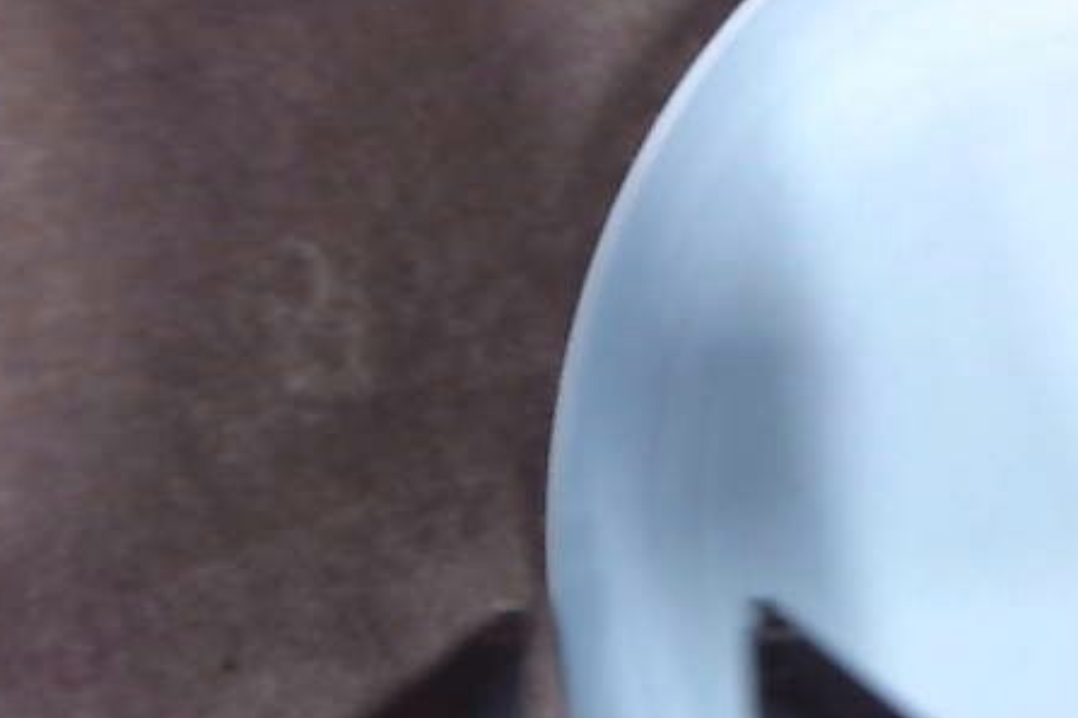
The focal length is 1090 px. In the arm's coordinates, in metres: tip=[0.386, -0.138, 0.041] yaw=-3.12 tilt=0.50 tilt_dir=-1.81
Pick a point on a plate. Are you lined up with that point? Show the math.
Plate: at (982, 391)
Going straight down, the gripper lands at: (622, 628)
Offset right in the image ≈ 0.058 m
Offset up in the image ≈ 0.036 m
Image right, in the arm's axes = (cos(yaw), sin(yaw)) = (cos(-3.12), sin(-3.12)) = (-1.000, -0.022)
Image up, in the arm's axes = (-sin(yaw), cos(yaw)) = (0.022, -1.000)
Move = offset right × image right + offset up × image up = 0.058 × (-1.000, -0.022) + 0.036 × (0.022, -1.000) = (-0.057, -0.037) m
Target = tip + move = (0.386, -0.138) + (-0.057, -0.037) = (0.329, -0.175) m
Distance to move = √((-0.057)² + (-0.037)²) = 0.068 m
Lined up (within 0.02 m)? 0.068 ≥ 0.02, so no
